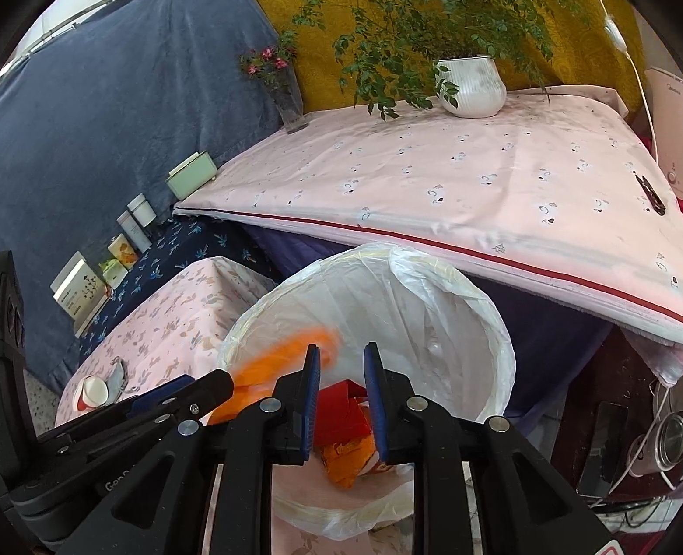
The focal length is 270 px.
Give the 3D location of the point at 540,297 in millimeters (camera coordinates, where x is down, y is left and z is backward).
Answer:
(18, -193, -211)

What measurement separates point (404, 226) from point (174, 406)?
240mm

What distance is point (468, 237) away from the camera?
0.706 feet

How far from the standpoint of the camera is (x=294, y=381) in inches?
3.64

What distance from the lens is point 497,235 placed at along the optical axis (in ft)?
0.66

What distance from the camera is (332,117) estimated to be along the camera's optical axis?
2.950 feet

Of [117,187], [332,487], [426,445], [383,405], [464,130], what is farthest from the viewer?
[117,187]

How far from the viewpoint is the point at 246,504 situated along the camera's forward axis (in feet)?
0.13

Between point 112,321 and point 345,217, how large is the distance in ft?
2.45

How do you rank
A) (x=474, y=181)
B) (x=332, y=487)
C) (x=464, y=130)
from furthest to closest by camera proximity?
(x=464, y=130) > (x=474, y=181) > (x=332, y=487)

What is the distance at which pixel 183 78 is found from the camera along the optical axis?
28.87 inches

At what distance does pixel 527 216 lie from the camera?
20.0 cm

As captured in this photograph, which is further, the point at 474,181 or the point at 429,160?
the point at 429,160

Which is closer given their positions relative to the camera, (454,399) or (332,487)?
(332,487)

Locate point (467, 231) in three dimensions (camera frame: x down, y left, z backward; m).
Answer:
(-0.041, -0.110, -0.217)

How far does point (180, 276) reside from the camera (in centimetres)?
47.6

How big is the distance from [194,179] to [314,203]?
2.419ft

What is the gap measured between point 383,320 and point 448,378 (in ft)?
0.35

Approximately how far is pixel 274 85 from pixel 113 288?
0.99 metres

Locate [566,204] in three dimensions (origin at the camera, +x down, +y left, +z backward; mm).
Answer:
(-75, -222, -193)

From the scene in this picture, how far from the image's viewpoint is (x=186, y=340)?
309 mm

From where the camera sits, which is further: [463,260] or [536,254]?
[463,260]

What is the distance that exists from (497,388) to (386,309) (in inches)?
7.31
